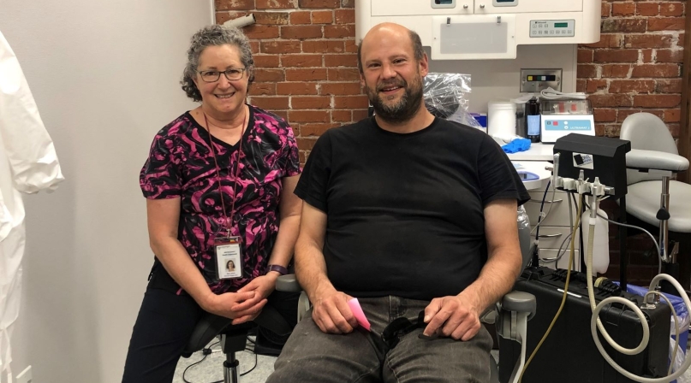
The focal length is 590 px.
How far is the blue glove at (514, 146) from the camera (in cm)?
251.8
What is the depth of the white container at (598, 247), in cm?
231.6
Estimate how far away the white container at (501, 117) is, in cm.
274.6
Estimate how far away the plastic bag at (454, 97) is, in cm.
248.4
